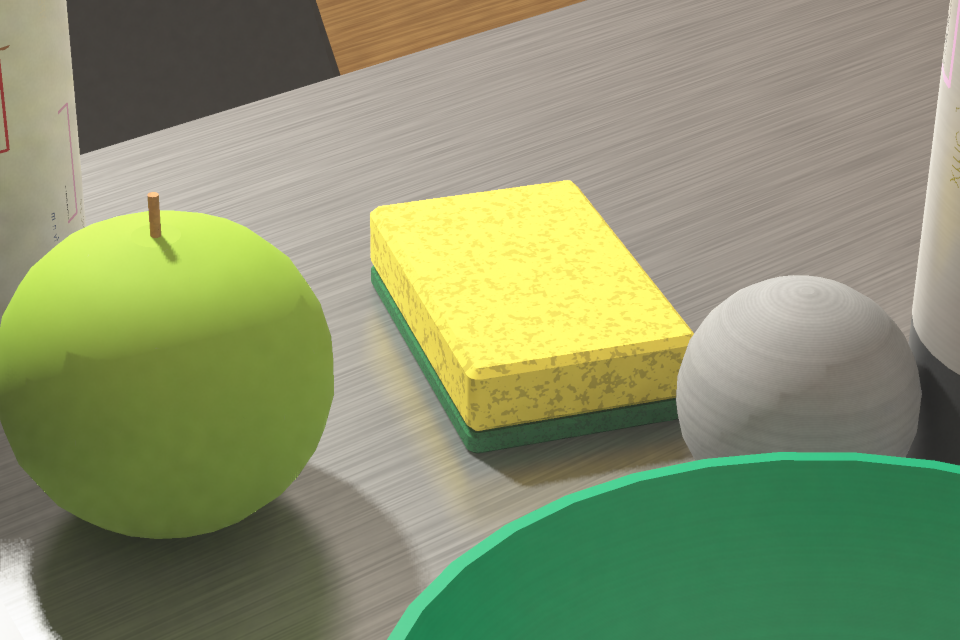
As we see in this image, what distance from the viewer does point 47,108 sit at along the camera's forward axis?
1.877 ft

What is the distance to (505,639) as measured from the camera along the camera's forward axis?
1.439 feet

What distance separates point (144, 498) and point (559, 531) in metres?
0.10

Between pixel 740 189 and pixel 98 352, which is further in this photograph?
pixel 740 189

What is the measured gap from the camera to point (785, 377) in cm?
50.2

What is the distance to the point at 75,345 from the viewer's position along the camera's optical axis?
1.596ft

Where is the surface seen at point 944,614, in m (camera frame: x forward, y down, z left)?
(0.462, 0.060, -0.095)

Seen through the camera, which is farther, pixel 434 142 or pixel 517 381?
pixel 434 142

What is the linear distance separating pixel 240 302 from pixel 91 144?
3.003 feet

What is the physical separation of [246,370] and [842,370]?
0.13 meters

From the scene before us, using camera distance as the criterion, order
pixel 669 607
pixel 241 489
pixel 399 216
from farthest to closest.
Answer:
pixel 399 216 → pixel 241 489 → pixel 669 607

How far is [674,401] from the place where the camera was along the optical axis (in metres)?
0.57

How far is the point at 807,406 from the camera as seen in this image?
0.50m

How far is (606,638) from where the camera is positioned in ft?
1.49

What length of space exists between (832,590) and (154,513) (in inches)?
5.84

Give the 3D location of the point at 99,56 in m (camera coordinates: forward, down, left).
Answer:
(1.499, -0.175, 0.252)

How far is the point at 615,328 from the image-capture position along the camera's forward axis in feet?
1.85
